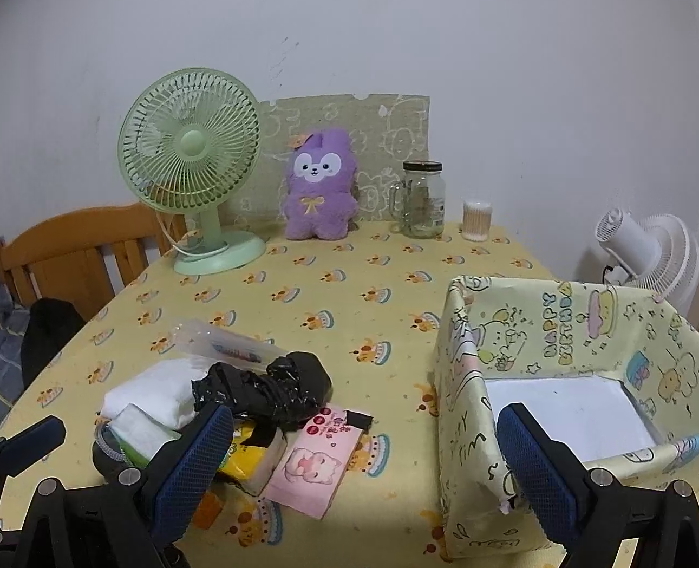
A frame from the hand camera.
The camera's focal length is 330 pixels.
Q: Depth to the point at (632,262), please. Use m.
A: ~0.54 m
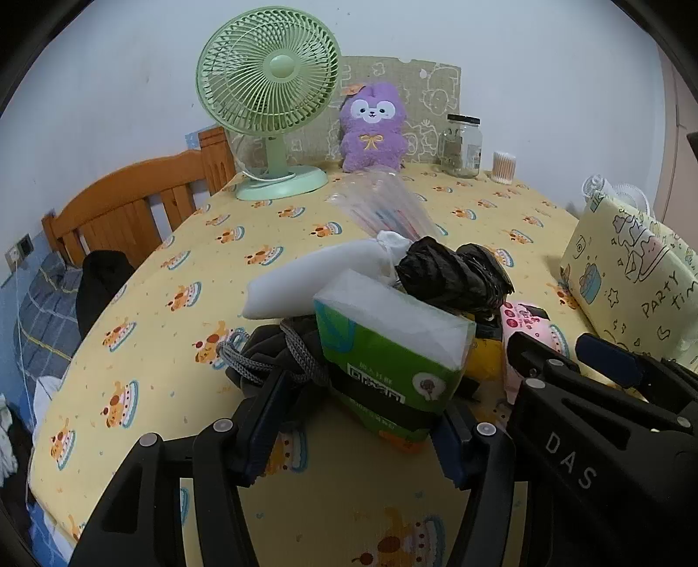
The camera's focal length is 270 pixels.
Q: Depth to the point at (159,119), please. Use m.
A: ~0.43 m
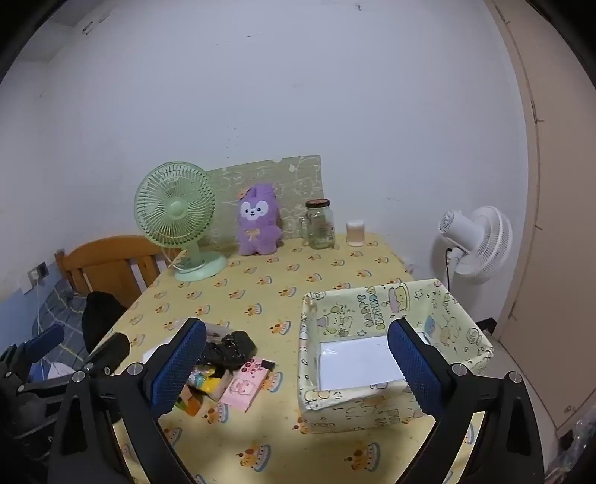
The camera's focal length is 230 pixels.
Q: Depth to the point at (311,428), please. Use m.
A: ~0.19 m
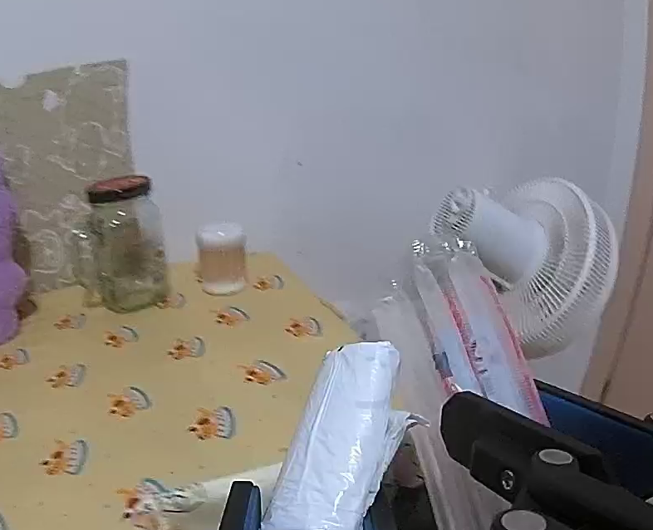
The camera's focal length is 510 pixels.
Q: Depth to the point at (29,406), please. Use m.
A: ~0.38 m
